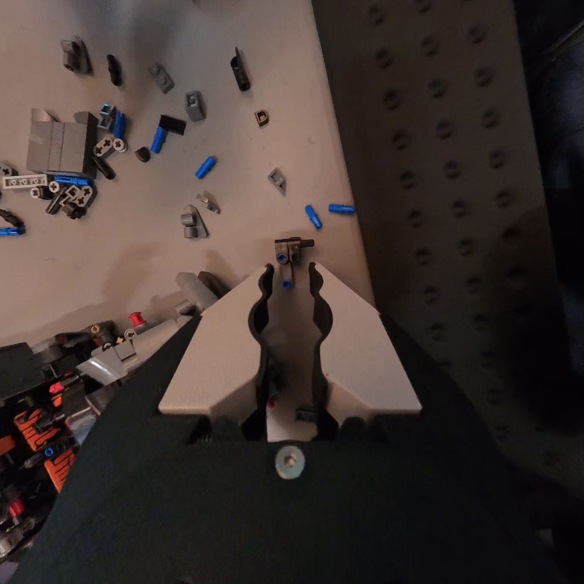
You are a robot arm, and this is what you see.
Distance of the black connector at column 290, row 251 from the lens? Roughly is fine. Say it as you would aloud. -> Fifteen centimetres
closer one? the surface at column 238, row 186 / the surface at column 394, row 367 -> The surface at column 394, row 367
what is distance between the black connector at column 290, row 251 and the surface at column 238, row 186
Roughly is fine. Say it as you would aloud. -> Six centimetres
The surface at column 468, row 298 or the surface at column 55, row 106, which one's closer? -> The surface at column 468, row 298
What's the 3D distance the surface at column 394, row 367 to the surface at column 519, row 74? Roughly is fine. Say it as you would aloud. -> Seventeen centimetres
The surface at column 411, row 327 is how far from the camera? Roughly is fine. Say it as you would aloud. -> Fourteen centimetres
